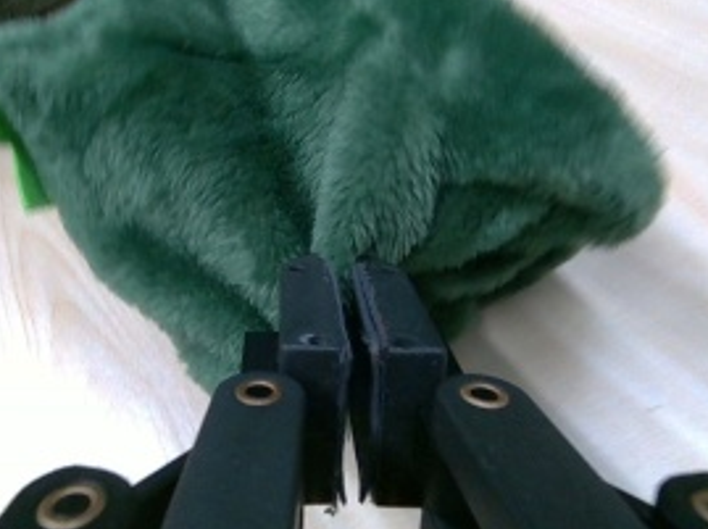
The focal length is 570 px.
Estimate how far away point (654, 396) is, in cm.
14.3
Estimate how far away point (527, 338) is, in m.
0.159
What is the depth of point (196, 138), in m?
0.107
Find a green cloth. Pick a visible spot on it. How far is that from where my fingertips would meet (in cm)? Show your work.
Where the fingertips would meet: pixel (326, 291), depth ≈ 11.2 cm
Green cloth: pixel (296, 101), depth ≈ 11.4 cm
Ahead = object depth − fingertip depth = 11.4 − 11.2 = 0.2 cm
Right of the fingertips ≈ -0.6 cm
Down from the fingertips ≈ -3.8 cm
Total distance = √(ahead² + right² + down²) = √(0.2² + (-0.6)² + (-3.8)²) = 3.9 cm
